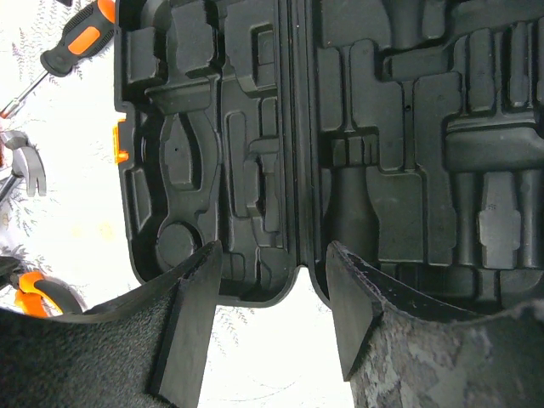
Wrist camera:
Q: To get the black tool case at <291, 127> over to the black-and-orange screwdriver handle at <87, 33>, would it have to go right or left in the image?
A: Left
Q: Ignoring horizontal offset, is the black tool case at <291, 127> down or up from the black-and-orange screwdriver handle at <87, 33> in the frame?
A: Down
